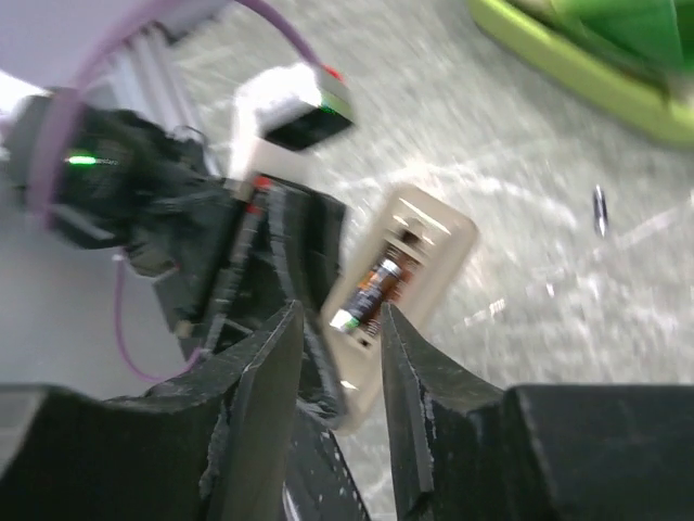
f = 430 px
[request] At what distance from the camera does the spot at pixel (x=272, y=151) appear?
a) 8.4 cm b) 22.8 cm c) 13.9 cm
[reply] b) 22.8 cm
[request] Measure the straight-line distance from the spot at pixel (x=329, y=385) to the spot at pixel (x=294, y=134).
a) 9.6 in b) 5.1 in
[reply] b) 5.1 in
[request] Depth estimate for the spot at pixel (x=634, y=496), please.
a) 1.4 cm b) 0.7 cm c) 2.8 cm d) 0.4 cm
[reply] c) 2.8 cm
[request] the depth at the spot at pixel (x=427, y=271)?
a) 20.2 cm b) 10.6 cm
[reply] a) 20.2 cm
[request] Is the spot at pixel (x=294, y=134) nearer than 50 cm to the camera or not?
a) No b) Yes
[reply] b) Yes
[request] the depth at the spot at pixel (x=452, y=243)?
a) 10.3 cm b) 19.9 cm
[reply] b) 19.9 cm
